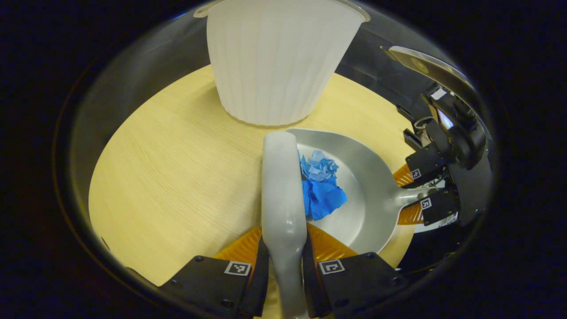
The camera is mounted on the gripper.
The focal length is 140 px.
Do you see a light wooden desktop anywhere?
Yes

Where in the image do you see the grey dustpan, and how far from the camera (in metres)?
(370, 195), 0.203 metres

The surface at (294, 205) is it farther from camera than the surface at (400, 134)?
No

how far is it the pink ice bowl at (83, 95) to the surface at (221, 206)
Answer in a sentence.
I can't tell, because I don't see any pink ice bowl.

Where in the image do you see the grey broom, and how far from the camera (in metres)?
(282, 195), 0.121 metres

